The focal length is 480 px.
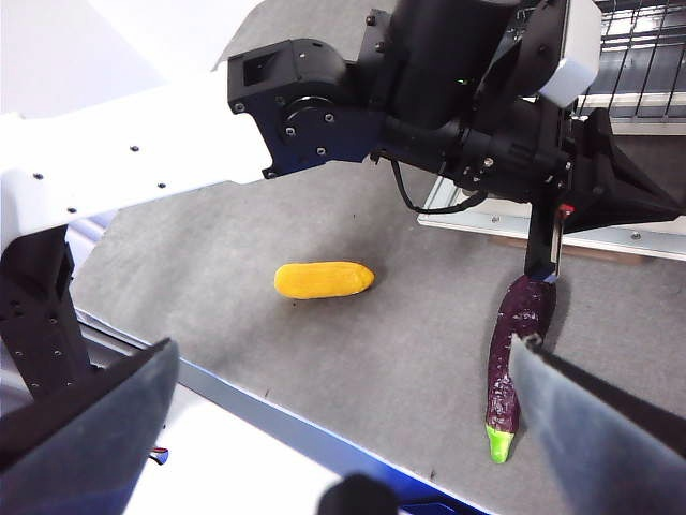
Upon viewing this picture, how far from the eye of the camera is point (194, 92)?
0.27 meters

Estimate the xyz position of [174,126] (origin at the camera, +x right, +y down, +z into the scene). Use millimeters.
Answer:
(-100, -73, 274)

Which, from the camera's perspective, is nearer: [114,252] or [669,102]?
[669,102]

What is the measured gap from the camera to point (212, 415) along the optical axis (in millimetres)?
593

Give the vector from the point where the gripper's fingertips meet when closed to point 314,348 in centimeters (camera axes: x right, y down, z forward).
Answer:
(-4.3, 8.2, 43.0)

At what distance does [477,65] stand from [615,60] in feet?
1.02

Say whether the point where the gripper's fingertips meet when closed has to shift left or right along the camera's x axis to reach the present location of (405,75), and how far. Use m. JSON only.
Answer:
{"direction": "right", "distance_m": 0.029}

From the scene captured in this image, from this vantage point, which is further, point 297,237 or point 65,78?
point 65,78

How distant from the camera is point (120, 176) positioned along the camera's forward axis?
0.29 m

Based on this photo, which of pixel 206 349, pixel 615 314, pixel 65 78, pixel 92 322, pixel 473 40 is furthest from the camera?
pixel 65 78

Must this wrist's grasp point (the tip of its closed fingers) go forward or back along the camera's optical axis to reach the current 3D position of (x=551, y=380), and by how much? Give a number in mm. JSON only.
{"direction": "back", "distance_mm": 22}

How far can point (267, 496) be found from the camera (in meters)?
0.50

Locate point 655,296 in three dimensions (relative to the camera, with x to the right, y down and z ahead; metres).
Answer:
(0.260, 0.035, 0.415)

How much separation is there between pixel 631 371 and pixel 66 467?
424 mm

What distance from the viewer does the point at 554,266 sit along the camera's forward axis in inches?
11.47

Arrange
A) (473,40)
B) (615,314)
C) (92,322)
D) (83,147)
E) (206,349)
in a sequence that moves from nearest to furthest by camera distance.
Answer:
(473,40), (83,147), (615,314), (206,349), (92,322)

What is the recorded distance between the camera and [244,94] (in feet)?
0.88

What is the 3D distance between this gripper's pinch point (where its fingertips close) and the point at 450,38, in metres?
0.17

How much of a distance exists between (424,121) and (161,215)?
2.254 feet

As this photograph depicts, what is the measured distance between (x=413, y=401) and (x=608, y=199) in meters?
0.27

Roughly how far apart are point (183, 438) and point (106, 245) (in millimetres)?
459

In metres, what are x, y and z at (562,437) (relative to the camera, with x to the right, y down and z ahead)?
(0.047, 0.040, 0.108)

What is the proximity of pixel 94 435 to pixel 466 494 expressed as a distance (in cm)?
39.5

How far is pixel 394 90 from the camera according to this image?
27.3 centimetres

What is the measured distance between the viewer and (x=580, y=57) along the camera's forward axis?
24.3 centimetres

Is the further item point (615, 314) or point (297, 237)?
point (297, 237)

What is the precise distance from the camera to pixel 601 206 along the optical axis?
306mm
